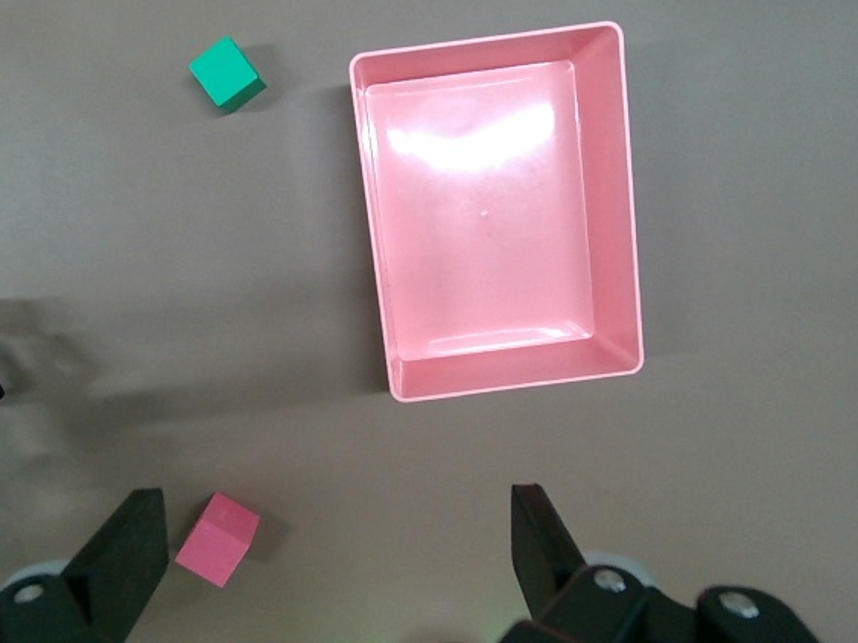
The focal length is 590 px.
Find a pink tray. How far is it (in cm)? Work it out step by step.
Pixel: (618, 187)
Edge pixels: (483, 39), (527, 386)
Size in the image = sqrt((527 - 483)**2 + (386 - 39)**2) = 350 px
Actual size ~ 32.9 cm
Distance = focal length * actual size / size in the image = 590 * 32.9 / 350 = 55.5 cm
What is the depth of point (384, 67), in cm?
56.0
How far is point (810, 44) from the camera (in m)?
0.602
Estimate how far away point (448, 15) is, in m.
0.601
